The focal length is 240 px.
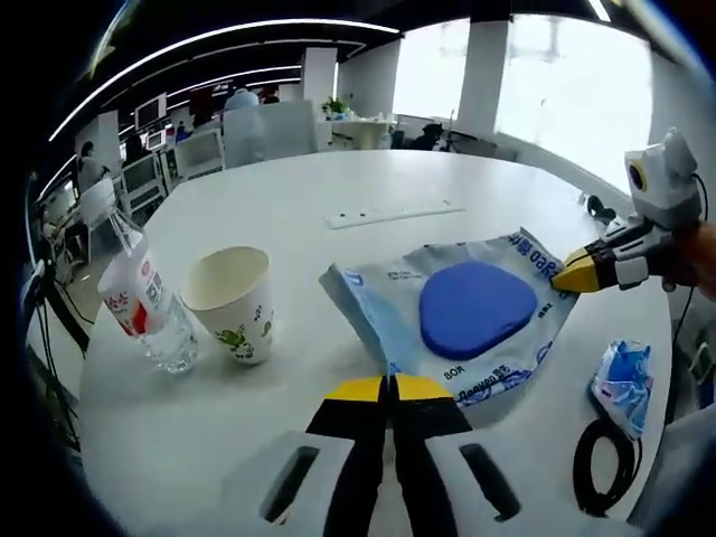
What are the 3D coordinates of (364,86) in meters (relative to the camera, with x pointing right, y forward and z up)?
(-0.367, 4.079, 4.259)

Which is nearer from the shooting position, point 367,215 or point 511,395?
point 511,395

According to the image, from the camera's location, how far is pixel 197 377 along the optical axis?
15.2 cm

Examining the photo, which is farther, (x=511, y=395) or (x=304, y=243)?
(x=304, y=243)

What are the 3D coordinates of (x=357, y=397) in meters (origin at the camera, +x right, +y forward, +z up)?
(-0.009, 0.088, -0.050)

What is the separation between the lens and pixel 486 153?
79.60 inches

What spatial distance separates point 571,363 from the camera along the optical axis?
0.190 metres

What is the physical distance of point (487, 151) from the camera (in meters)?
1.998

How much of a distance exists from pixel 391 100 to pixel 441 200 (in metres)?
4.365

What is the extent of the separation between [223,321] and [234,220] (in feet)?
1.038

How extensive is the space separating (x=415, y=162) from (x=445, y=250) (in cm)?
67.7

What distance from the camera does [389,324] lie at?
5.70 inches

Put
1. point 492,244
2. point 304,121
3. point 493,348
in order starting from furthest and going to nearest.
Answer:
point 304,121
point 492,244
point 493,348

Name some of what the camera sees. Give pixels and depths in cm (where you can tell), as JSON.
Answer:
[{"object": "water bottle", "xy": [140, 307]}, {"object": "paper cup", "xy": [233, 302], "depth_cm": 12.6}, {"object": "coiled black cable", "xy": [610, 476]}, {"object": "flat white strip", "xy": [393, 214], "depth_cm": 41.1}, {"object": "small crumpled blue packet", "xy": [623, 380]}, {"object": "round white table", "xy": [370, 178], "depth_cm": 56.6}]

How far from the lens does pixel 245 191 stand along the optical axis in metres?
0.480

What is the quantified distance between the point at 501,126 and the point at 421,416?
9.919ft

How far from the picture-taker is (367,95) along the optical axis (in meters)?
4.092

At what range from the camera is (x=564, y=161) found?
1.546m
